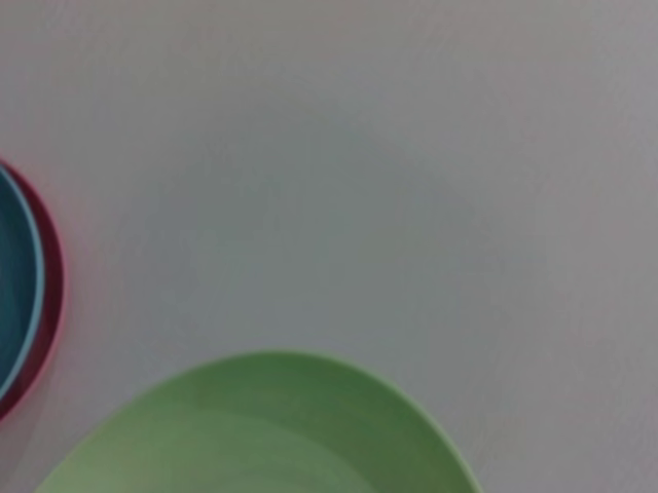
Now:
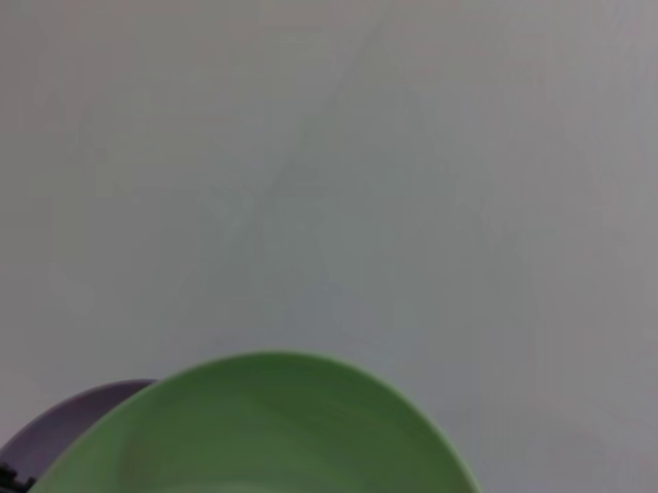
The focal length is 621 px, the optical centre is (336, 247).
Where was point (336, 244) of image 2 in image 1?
out of view
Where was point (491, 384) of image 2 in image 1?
[290, 75]
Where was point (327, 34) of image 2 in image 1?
out of view
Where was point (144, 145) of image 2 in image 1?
out of view
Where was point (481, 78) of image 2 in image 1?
out of view
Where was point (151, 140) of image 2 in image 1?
out of view
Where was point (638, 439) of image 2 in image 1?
[466, 162]
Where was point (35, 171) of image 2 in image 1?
out of view
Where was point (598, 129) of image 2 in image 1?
out of view
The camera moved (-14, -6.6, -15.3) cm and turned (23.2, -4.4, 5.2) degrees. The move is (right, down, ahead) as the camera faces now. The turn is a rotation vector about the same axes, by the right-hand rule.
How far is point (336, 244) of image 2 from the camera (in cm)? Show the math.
In image 1: out of view, so can't triangulate
Depth by eye ≈ 63.5 cm
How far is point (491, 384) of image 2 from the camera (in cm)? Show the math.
In image 1: (290, 75)
Lens distortion: small
Without the rotation = (290, 75) rotated by (-23.2, 4.4, -5.2) degrees = (335, 334)
Shift in x = 335 - 491 = -156 px
Pixels from centre = 335 - 336 = -1 px
Depth = (focal length · move right - pixels from centre · move ahead) / shift = (621 · (-14) - (-1) · (-15.3)) / (-156) = (-8694 - 15.3) / (-156) = -8709.3 / (-156) = 55.8 cm
